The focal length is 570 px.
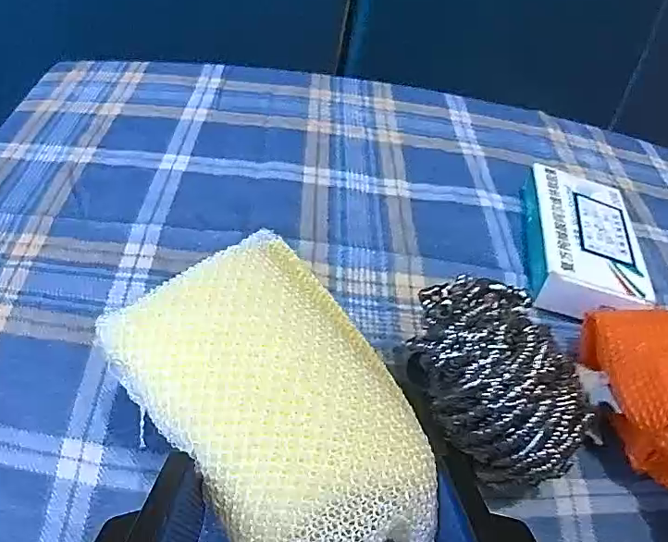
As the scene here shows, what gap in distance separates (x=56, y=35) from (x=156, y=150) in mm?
229

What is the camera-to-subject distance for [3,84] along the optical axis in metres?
0.393

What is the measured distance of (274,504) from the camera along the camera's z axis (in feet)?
0.328

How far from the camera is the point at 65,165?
0.242m

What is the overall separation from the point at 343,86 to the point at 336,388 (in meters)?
0.255

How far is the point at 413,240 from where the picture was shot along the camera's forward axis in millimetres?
235

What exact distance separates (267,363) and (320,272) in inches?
3.80

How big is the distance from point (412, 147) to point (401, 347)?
13.5 cm

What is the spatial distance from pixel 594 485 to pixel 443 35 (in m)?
0.494

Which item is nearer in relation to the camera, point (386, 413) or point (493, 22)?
point (386, 413)

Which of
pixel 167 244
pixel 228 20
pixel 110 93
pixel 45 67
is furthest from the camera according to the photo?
pixel 228 20

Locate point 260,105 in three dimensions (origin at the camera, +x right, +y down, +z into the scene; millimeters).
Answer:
(-39, -90, 301)

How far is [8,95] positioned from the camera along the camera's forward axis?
40.1cm

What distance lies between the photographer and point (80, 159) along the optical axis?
0.246 meters

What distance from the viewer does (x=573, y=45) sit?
622 millimetres

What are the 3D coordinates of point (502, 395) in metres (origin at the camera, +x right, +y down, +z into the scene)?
(0.044, 0.032, 0.142)

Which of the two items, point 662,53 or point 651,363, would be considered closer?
point 651,363

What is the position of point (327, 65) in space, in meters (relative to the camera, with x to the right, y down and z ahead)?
(-0.006, -0.196, 0.520)

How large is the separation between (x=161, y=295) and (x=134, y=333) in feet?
0.037

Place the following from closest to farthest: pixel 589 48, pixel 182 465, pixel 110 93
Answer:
pixel 182 465
pixel 110 93
pixel 589 48

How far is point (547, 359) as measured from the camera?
0.148 m

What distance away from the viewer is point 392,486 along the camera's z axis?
0.105 m
